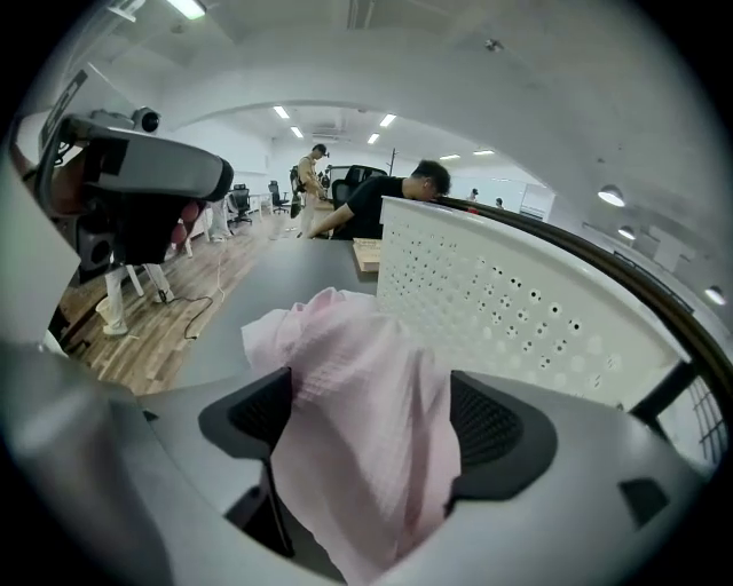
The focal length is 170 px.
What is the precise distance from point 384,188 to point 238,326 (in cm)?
103.3

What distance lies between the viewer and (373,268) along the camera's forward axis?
0.484 meters

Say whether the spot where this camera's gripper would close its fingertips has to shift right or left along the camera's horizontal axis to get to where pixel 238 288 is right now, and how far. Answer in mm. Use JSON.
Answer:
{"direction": "left", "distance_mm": 293}

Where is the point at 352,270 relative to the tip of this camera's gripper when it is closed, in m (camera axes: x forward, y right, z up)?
(0.384, -0.037, 0.105)

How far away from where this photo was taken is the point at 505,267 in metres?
0.101

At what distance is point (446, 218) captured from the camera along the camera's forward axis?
143 millimetres

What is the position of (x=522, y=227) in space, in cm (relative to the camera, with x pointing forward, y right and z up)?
(48.2, 56.6, 22.5)

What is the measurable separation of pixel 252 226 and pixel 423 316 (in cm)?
481.7

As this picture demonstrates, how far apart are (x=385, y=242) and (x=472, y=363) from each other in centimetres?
20.7

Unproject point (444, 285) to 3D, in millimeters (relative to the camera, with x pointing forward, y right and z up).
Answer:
(163, 77, 3)

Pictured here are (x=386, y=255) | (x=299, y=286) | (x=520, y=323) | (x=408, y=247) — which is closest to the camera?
(x=520, y=323)

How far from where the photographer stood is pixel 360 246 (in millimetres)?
587

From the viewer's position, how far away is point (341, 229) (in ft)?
3.591

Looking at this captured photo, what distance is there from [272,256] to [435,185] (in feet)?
3.113

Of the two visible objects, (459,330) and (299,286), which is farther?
(299,286)

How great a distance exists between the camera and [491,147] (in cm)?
197.9

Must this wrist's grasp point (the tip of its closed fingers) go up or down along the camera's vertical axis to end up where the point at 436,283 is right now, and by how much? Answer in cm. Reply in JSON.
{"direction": "up", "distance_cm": 5.9}

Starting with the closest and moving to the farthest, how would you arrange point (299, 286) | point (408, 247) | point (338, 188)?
point (408, 247)
point (299, 286)
point (338, 188)

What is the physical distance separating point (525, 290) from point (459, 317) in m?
0.067

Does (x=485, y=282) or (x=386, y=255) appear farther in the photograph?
(x=386, y=255)

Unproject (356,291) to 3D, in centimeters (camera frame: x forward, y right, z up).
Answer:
(39.9, -2.5, -0.6)

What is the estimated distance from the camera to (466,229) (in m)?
0.125

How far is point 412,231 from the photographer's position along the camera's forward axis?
19.7 cm

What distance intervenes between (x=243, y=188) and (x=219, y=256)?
2.679m

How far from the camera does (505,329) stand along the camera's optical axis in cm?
10.7

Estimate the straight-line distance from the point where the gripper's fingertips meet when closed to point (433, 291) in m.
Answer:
0.119
